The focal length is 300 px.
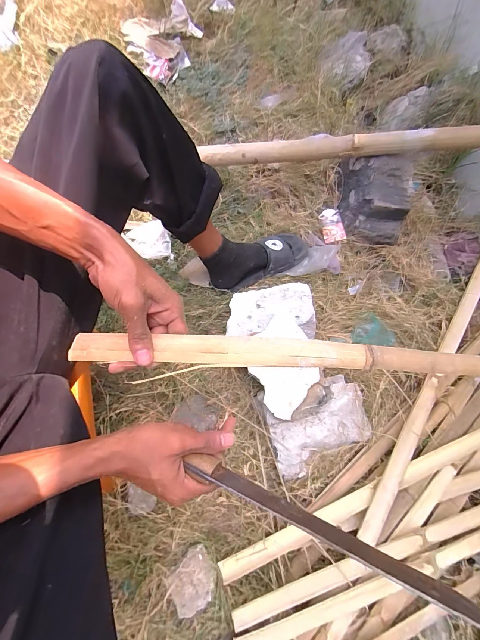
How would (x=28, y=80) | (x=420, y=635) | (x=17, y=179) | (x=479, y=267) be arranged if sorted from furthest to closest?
(x=28, y=80), (x=479, y=267), (x=420, y=635), (x=17, y=179)

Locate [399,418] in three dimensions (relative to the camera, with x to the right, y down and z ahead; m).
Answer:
(0.319, 0.197, 0.594)

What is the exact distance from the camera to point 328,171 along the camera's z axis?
799 mm

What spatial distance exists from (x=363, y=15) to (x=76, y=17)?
1079 mm

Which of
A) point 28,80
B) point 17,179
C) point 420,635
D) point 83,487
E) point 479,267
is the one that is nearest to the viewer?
point 17,179

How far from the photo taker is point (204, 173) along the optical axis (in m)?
0.513

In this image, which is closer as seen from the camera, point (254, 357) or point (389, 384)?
point (254, 357)

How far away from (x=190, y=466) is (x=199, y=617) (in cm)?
43.0

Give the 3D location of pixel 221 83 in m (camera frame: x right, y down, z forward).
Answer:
(-0.063, -0.808, 1.013)

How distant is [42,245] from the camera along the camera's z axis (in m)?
0.288

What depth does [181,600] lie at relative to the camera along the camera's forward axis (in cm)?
48.9

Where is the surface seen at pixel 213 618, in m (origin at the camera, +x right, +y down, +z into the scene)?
(-0.046, 0.510, 0.506)

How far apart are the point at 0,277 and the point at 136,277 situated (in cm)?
17.7

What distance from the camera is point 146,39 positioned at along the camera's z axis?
109.7cm

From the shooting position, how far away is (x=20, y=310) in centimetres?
33.7

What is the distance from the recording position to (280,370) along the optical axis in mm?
534

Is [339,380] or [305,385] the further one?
[339,380]

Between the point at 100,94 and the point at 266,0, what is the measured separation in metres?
1.346

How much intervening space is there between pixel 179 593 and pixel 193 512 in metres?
0.116

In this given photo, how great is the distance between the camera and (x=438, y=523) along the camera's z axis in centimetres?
51.9

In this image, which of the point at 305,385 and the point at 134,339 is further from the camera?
the point at 305,385

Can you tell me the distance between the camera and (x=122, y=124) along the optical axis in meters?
0.363

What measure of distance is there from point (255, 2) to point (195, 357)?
4.995ft
